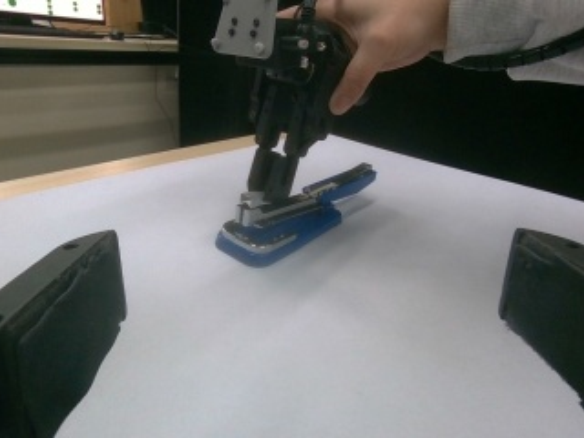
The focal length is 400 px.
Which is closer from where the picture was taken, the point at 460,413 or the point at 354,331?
the point at 460,413

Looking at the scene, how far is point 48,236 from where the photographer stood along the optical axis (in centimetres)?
31.6

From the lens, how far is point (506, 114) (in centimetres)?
76.5

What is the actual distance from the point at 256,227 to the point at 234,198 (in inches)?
4.43

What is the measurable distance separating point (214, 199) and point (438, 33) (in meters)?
0.259

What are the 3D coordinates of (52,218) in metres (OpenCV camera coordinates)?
(-0.215, -0.001, 0.342)

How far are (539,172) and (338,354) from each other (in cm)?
68.6

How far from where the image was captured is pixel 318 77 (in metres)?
0.293

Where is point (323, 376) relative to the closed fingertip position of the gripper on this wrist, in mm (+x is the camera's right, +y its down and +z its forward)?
(15, 82, 111)

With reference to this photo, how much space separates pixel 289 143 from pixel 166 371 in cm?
18.8

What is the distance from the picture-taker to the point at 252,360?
22.9cm

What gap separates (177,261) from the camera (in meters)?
0.309

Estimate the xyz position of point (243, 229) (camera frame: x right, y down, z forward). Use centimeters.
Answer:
(-4.1, 0.8, 33.3)

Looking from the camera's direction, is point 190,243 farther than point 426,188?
No

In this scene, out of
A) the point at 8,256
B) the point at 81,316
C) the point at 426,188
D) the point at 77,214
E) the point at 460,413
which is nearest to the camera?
the point at 81,316

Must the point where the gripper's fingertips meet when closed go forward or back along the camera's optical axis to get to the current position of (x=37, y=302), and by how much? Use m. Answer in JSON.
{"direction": "back", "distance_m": 0.052}

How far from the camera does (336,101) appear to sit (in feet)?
0.982

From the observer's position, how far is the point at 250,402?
20.2cm

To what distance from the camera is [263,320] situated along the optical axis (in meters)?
0.261

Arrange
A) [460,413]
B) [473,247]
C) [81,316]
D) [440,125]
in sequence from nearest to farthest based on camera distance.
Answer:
[81,316]
[460,413]
[473,247]
[440,125]

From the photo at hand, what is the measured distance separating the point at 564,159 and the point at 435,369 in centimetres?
65.7

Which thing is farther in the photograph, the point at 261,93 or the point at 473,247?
the point at 473,247

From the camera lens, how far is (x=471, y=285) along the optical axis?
0.336 metres

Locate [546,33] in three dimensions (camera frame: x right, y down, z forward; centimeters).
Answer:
(17.2, -12.6, 27.7)

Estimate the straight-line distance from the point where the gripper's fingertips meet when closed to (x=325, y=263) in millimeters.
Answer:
227

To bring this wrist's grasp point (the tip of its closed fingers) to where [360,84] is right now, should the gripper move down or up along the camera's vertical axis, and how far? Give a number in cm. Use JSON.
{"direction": "up", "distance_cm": 10.6}

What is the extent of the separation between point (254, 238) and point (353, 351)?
122mm
